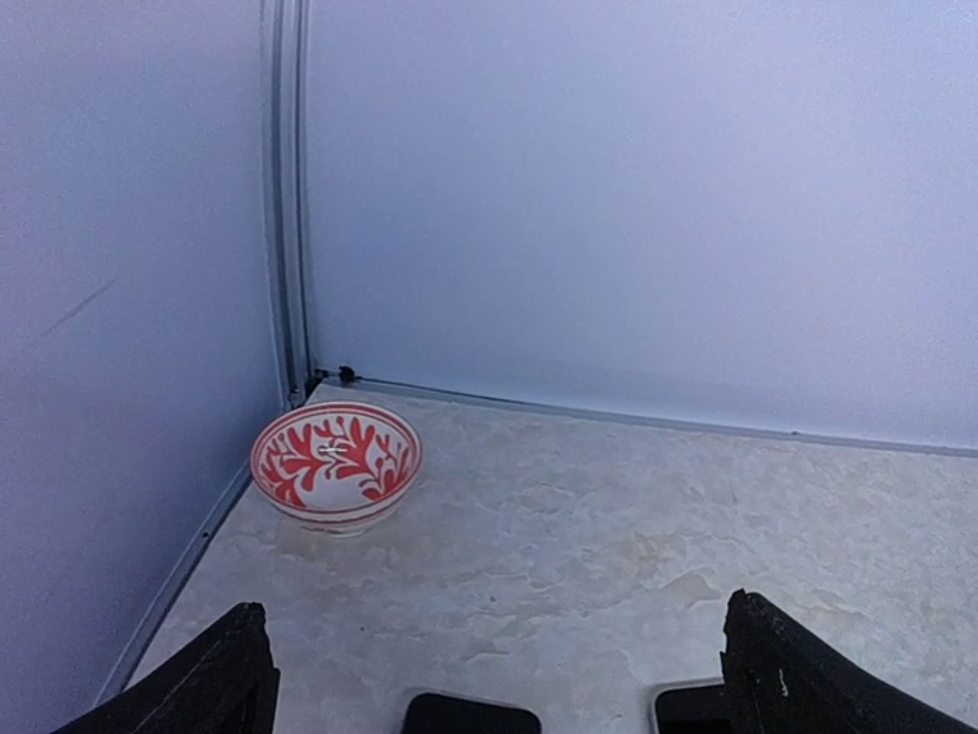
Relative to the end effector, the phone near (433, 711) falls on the left.
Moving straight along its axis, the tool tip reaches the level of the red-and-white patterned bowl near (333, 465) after 0.252 metres.
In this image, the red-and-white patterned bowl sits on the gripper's left.
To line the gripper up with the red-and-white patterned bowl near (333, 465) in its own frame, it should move 0.116 metres to the left and 0.147 metres down.
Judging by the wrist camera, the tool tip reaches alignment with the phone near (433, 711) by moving down.
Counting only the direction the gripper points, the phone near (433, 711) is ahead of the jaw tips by 0.075 metres.
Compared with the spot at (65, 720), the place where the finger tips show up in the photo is higher.
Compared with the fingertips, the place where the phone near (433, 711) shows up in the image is lower.
